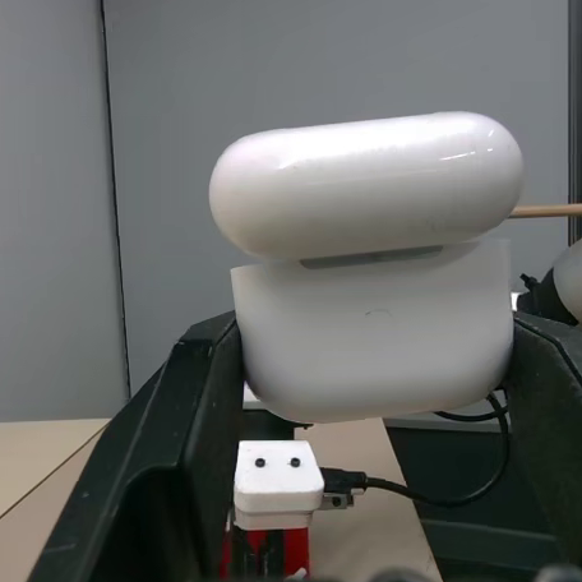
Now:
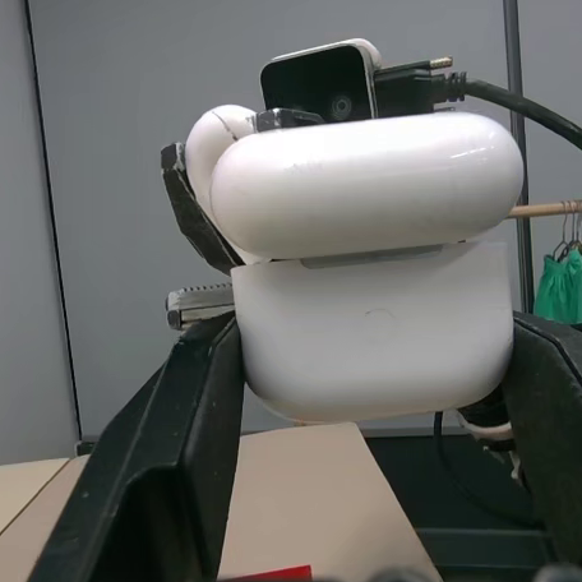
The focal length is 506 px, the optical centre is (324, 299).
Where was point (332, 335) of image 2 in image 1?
moved
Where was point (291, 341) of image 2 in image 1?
moved
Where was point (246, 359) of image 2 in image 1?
on the gripper
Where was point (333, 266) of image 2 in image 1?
moved
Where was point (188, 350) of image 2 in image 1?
on the gripper
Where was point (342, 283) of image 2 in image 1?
moved
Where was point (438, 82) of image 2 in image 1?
moved
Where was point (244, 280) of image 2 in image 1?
on the gripper
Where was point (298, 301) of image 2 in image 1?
moved
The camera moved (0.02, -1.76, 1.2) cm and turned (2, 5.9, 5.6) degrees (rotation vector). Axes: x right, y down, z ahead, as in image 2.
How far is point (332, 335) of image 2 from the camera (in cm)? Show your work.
In image 1: it moved, so can't triangulate
Depth by eye ≈ 8.7 cm
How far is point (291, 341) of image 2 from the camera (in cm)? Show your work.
In image 1: it moved, so can't triangulate
Depth by eye ≈ 8.6 cm
